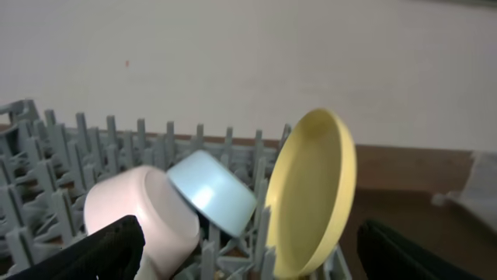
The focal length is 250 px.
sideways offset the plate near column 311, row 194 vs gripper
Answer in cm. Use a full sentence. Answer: To line the gripper up with the plate near column 311, row 194, it needs to move 7.1 centimetres right.
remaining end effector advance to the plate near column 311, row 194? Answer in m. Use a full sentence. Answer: Counting only the direction the gripper points, the plate near column 311, row 194 is ahead of the jaw tips by 0.163 metres.
